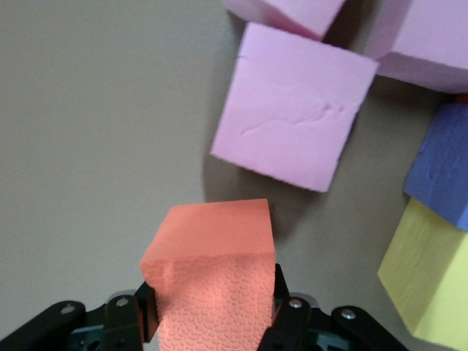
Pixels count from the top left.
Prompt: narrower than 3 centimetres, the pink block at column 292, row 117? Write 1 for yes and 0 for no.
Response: 0

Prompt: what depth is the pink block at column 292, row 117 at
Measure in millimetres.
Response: approximately 131 millimetres

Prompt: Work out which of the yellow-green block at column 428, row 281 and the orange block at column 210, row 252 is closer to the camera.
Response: the orange block

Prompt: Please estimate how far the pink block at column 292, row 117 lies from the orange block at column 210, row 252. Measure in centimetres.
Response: approximately 7.1 centimetres

